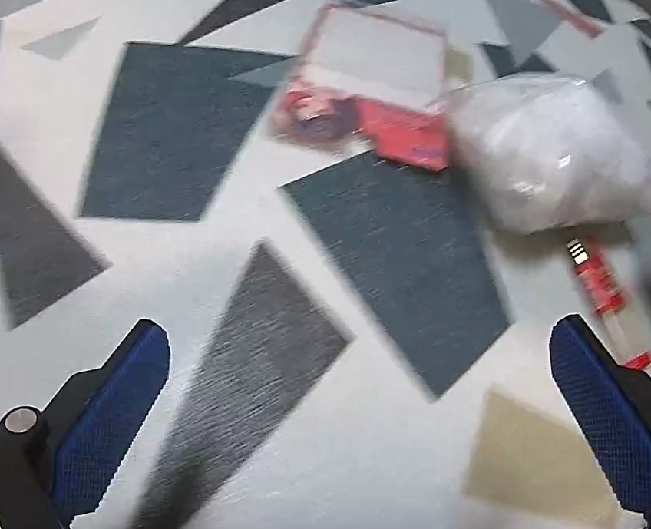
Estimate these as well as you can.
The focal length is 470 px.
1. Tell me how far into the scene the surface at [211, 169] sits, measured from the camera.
23.5 centimeters
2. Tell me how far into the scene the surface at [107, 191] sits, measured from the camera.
21.7 centimeters
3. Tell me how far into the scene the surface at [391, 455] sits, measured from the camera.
17.7 centimeters
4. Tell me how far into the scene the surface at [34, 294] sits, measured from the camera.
18.4 centimeters
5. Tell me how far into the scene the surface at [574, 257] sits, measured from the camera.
23.5 centimeters
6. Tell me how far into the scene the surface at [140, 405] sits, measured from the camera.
10.4 centimeters
